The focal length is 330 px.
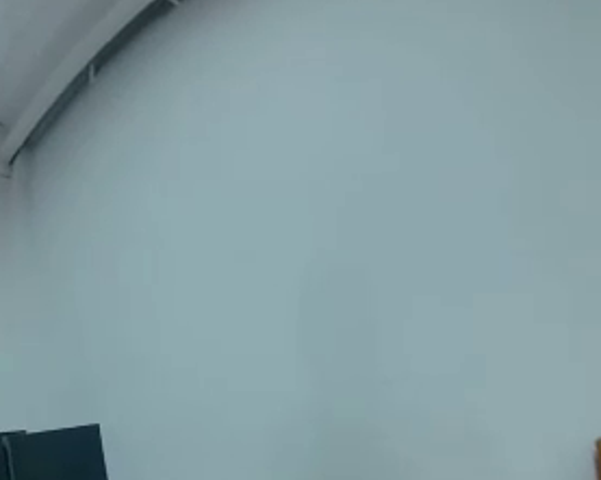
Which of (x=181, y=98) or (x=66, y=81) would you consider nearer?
(x=181, y=98)

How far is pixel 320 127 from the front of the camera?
86.9cm

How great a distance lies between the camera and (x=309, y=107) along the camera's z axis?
35.45 inches

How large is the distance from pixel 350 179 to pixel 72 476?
1202mm

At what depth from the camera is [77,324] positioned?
3.428ft

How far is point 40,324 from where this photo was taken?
1.166 metres

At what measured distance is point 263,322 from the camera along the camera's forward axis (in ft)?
2.484

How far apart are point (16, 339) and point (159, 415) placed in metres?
1.103

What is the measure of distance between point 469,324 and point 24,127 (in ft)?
7.165

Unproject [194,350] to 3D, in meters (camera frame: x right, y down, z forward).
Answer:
(-0.280, 0.286, 0.805)

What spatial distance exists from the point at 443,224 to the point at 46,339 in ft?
4.962

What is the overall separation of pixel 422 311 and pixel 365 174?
325 mm

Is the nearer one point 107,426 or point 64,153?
point 107,426

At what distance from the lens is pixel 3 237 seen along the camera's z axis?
4.534ft

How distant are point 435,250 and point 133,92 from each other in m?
1.294

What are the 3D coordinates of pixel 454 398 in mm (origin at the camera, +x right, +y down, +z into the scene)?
(305, 275, 563)

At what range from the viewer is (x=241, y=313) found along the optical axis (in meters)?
0.786

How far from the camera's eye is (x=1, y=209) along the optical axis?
1437 mm

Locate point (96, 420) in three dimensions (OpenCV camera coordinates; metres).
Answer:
(-0.714, 0.599, 0.877)

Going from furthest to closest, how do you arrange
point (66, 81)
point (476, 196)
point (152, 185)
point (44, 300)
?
point (66, 81)
point (44, 300)
point (152, 185)
point (476, 196)

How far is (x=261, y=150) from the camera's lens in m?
0.917

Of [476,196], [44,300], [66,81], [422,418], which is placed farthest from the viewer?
[66,81]

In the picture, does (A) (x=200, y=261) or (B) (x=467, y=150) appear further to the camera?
(A) (x=200, y=261)
